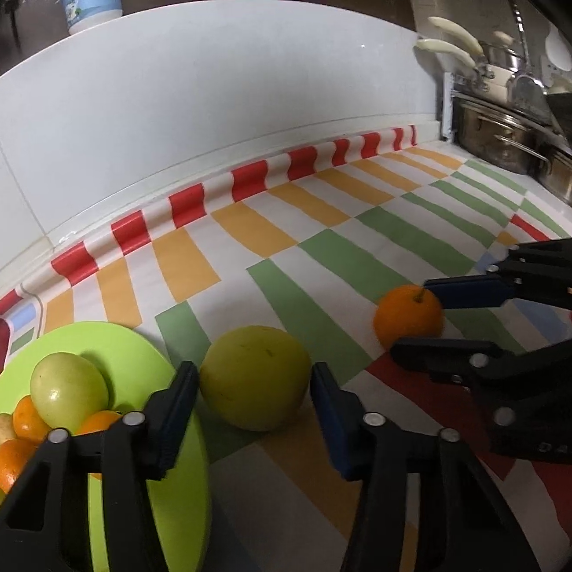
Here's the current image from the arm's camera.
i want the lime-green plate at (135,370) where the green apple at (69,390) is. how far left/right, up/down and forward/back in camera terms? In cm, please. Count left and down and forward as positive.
[2.9, 0.7, -3.0]

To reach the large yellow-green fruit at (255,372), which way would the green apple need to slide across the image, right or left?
right

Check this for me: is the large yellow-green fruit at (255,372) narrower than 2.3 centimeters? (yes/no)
no

